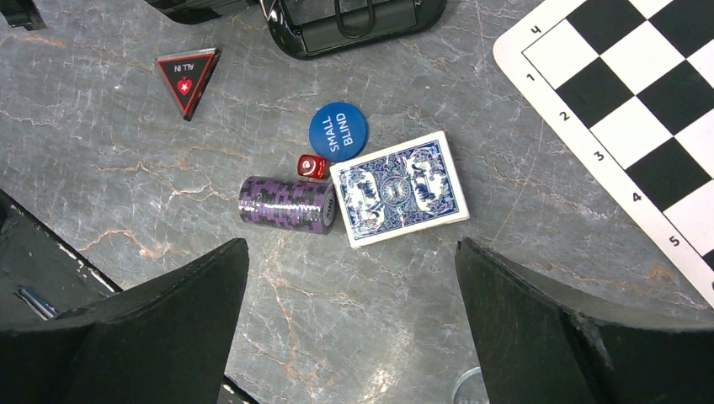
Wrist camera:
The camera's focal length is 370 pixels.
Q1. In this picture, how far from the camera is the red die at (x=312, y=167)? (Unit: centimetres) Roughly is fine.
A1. 29

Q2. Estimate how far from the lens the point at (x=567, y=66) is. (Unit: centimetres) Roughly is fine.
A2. 26

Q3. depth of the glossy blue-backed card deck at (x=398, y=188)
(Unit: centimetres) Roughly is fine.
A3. 27

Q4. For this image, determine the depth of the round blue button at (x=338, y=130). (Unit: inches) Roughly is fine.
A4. 12

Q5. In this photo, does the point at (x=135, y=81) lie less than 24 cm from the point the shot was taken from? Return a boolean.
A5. False

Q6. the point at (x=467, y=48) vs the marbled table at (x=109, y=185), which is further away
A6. marbled table at (x=109, y=185)

